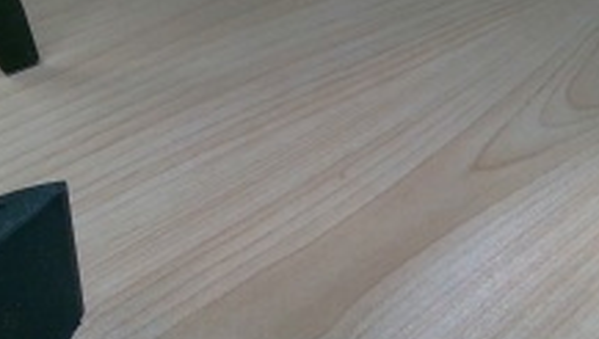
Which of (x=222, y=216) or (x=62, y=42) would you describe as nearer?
(x=222, y=216)

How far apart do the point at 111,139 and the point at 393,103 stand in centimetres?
12.4

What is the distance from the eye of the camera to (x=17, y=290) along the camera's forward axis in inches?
3.09

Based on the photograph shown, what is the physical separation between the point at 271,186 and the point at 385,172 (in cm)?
4.5

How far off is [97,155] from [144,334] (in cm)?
8.8

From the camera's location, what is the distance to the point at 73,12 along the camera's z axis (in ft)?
1.072

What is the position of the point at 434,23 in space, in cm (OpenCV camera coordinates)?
(7.2, -7.8, 31.9)

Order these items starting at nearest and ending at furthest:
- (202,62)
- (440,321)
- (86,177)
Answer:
(440,321)
(86,177)
(202,62)

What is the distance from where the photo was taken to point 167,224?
0.219 m

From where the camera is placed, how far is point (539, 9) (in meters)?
0.329

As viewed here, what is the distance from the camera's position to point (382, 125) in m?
0.260

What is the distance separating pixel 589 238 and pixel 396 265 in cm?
7.2

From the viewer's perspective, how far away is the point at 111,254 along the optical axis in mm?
210

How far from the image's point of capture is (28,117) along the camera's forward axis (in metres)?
0.263

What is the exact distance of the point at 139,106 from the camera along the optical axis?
0.882 feet

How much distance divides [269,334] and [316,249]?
0.037m

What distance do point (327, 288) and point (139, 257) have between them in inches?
2.61

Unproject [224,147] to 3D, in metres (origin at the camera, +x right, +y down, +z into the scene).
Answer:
(-0.031, -0.009, 0.249)

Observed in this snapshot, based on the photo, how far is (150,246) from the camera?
0.212 meters

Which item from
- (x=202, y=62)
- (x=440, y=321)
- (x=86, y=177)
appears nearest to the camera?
(x=440, y=321)

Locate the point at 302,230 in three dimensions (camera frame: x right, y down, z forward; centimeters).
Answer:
(0.1, 2.2, 21.8)

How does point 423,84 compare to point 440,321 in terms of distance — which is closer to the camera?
point 440,321

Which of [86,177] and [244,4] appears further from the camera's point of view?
[244,4]
